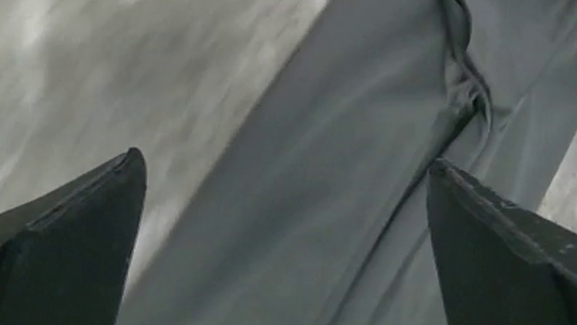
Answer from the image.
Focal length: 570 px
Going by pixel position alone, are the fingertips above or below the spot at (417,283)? above
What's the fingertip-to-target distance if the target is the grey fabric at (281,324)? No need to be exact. 8in
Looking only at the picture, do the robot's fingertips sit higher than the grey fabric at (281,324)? yes
